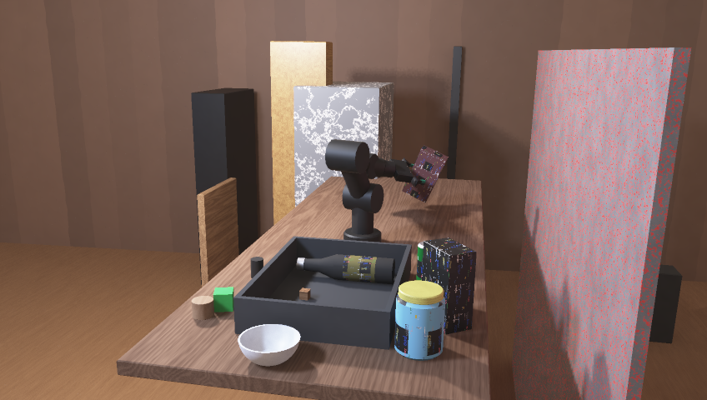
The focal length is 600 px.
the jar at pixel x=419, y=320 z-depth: 104.2 cm
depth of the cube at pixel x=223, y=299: 124.9 cm
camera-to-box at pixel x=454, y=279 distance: 114.4 cm
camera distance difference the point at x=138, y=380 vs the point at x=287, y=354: 155.4 cm
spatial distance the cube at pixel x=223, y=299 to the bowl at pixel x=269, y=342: 19.7 cm
